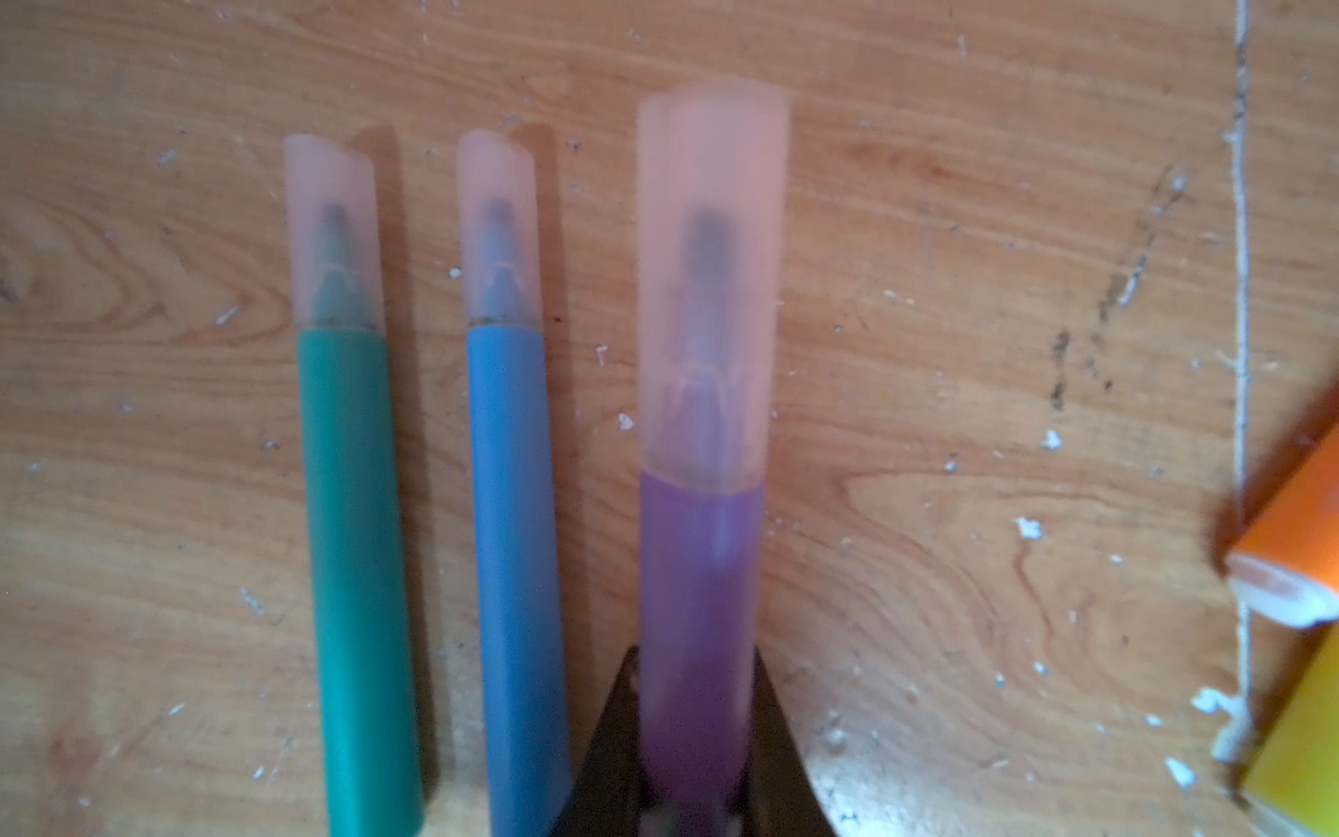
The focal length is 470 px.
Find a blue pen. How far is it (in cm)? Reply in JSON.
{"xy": [495, 167], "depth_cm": 9.8}
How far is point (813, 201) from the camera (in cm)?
10.4
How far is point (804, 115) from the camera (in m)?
0.105
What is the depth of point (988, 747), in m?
0.098
